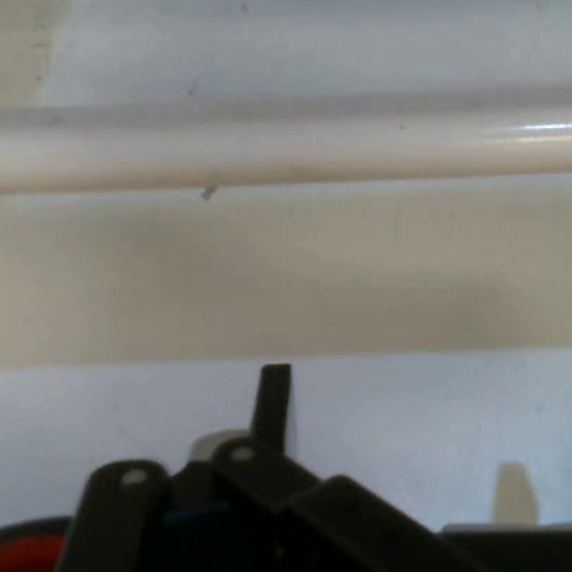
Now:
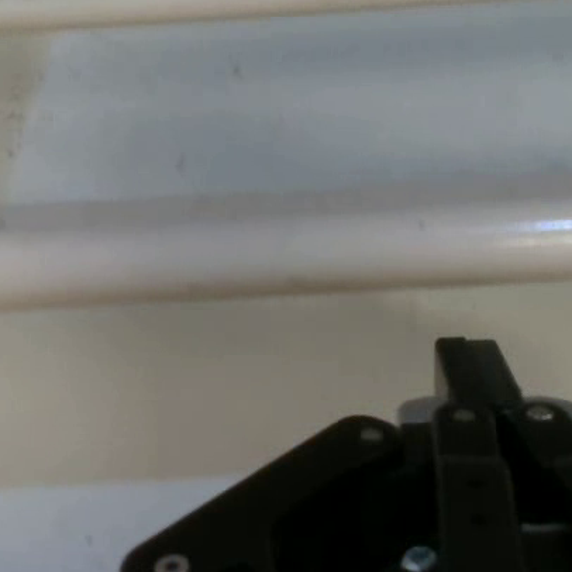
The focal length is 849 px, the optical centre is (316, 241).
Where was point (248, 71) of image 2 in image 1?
[256, 7]
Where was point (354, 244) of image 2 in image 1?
[350, 140]
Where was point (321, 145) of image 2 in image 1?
[322, 77]
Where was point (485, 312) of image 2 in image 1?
[464, 227]
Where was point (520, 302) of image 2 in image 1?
[496, 218]
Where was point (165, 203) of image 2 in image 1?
[194, 105]
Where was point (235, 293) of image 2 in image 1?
[252, 181]
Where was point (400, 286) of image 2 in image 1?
[387, 177]
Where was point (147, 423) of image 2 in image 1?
[164, 316]
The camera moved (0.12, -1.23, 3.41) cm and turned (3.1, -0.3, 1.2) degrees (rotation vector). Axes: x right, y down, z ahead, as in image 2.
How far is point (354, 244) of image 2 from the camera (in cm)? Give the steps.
Same point in image 1: (350, 140)
Lens distortion: small
With the camera's turn undone = (350, 140) rotated by (-3.1, 0.3, -1.2) degrees = (353, 186)
Disparity in y = 186 - 244 = -58 px
Pixels from centre = 186 - 241 = -55 px
Depth = (focal length * move down - pixels from centre * move ahead) / disparity = (849 * (-1.23) - (-55) * 3.41) / (-58) = (-1044.27 - (-187.55)) / (-58) = -856.72 / (-58) = 14.8 cm
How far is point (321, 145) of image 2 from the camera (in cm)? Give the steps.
Same point in image 1: (322, 77)
Lens distortion: small
With the camera's turn undone = (322, 77) rotated by (-3.1, 0.3, -1.2) degrees = (323, 124)
Disparity in y = 124 - 145 = -21 px
Pixels from centre = 124 - 241 = -117 px
Depth = (focal length * move down - pixels from centre * move ahead) / disparity = (849 * (-1.23) - (-117) * 3.41) / (-21) = (-1044.27 - (-398.97)) / (-21) = -645.3 / (-21) = 30.7 cm
